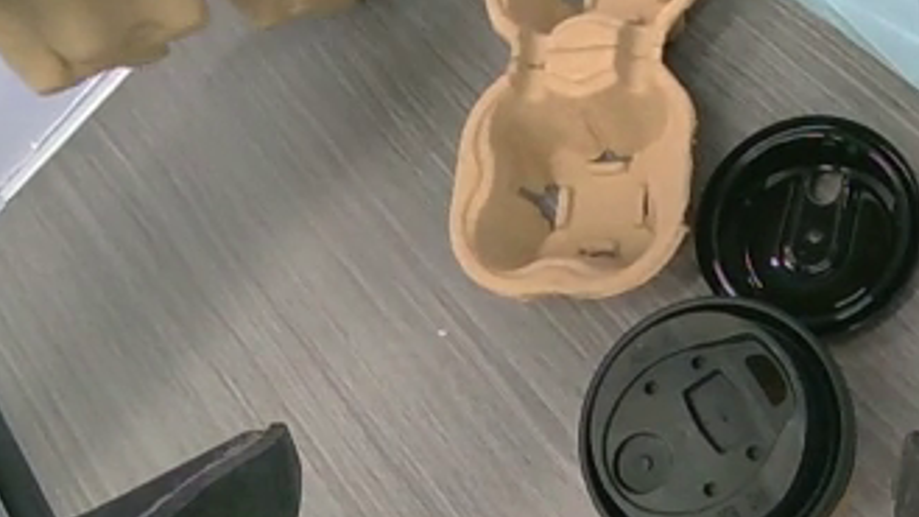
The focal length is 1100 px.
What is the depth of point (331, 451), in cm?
50.4
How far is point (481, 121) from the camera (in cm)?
46.8
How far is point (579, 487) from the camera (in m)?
0.46
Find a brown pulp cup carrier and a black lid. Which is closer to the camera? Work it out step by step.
Brown pulp cup carrier: pixel (571, 194), depth ≈ 49.0 cm
Black lid: pixel (713, 414), depth ≈ 33.8 cm
Comparison: 33.8 < 49.0
Closer to the camera: black lid
